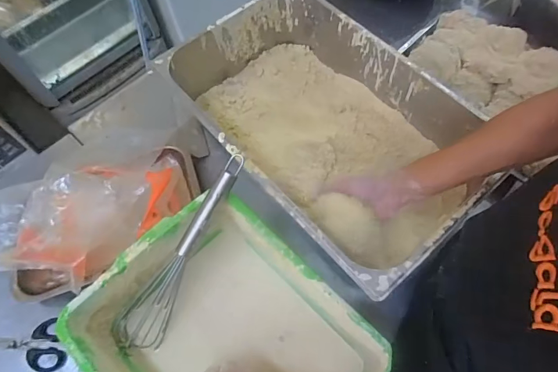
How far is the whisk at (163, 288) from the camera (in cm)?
55.7
